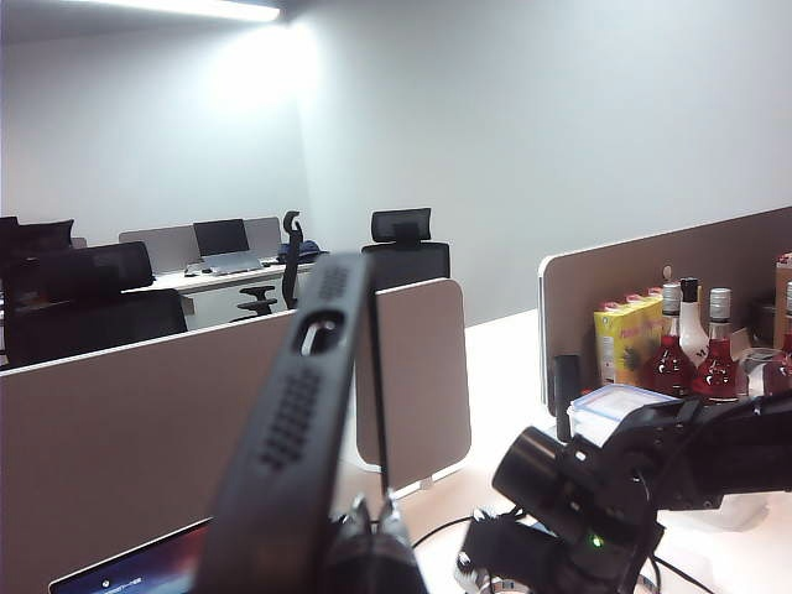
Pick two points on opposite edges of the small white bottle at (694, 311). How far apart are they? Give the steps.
Real span ≈ 16.0 cm
Edges: (694, 279), (694, 364)
Span in the image = 364 - 279 = 85 px
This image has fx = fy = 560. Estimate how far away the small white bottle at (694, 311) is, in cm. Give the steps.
Distance from the camera = focal length × real span / span in the image = 560 × 16.0 / 85 = 105.4 cm
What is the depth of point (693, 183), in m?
2.235
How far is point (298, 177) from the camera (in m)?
5.054
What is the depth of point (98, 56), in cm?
419.1
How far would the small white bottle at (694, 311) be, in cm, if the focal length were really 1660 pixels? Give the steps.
Distance from the camera = focal length × real span / span in the image = 1660 × 16.0 / 85 = 312.5 cm
